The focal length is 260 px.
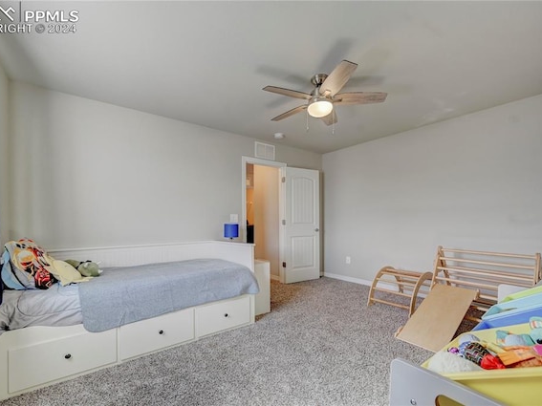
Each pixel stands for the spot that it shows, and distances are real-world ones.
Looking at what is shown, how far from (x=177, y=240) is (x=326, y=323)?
201 cm

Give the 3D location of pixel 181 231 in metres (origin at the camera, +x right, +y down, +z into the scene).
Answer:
(-1.16, 0.37, 3.36)

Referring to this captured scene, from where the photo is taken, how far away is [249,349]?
2.27 meters

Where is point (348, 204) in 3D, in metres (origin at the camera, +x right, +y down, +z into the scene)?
(1.37, 0.04, 4.73)

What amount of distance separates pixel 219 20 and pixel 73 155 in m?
2.06

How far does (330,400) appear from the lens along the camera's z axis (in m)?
1.64

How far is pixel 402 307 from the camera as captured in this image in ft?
9.71

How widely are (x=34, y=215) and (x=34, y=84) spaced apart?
124 cm

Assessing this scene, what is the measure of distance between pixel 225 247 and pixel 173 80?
1912mm

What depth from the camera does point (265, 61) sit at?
2.12 metres

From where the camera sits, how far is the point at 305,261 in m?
4.71

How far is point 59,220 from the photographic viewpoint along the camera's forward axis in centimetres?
255

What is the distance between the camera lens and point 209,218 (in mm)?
3634

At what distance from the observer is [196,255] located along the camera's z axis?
134 inches

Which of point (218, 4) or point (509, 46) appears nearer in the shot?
point (218, 4)

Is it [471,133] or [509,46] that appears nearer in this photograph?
[509,46]

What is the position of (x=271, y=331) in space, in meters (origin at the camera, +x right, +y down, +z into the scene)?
(0.00, 1.27, 2.60)

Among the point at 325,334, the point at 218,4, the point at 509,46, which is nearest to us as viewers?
the point at 218,4

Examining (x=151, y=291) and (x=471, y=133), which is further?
(x=471, y=133)

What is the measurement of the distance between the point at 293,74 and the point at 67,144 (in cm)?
234

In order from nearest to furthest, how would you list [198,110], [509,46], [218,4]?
[218,4] → [509,46] → [198,110]

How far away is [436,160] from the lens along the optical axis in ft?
12.0

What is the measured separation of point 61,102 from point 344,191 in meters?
4.14
